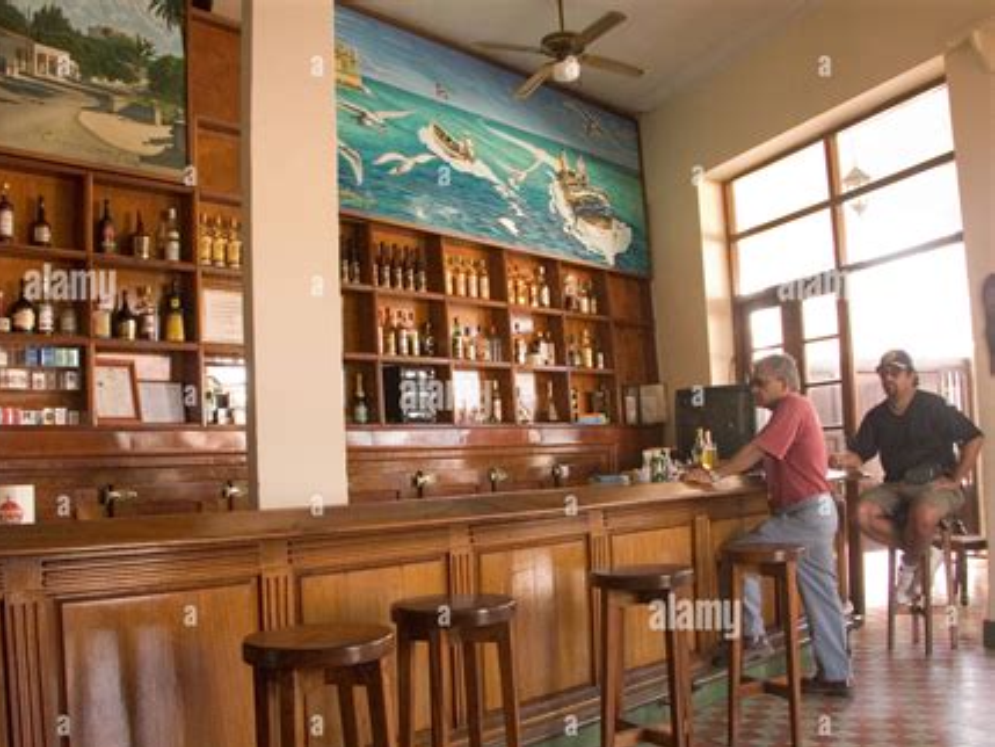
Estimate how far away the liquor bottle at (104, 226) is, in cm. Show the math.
Edges: (106, 199), (105, 254)
Physical size ≈ 30.2 cm
Size in pixels = √((106 - 105)² + (254 - 199)²) = 55 px
Focal length ≈ 820 px
Depth = focal length × physical size / size in pixels = 820 × 30.2 / 55 = 450.3 cm
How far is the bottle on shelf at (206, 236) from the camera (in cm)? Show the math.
Edges: (207, 214), (205, 266)
Physical size ≈ 30.9 cm
Size in pixels = √((207 - 205)² + (266 - 214)²) = 52 px
Depth = focal length × physical size / size in pixels = 820 × 30.9 / 52 = 487.3 cm
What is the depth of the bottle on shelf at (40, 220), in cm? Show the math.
Edges: (41, 196), (41, 246)
Physical size ≈ 26.2 cm
Size in pixels = 246 - 196 = 50 px
Depth = focal length × physical size / size in pixels = 820 × 26.2 / 50 = 429.7 cm
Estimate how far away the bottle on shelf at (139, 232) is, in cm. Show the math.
Edges: (140, 212), (140, 259)
Physical size ≈ 26.0 cm
Size in pixels = 259 - 212 = 47 px
Depth = focal length × physical size / size in pixels = 820 × 26.0 / 47 = 453.6 cm
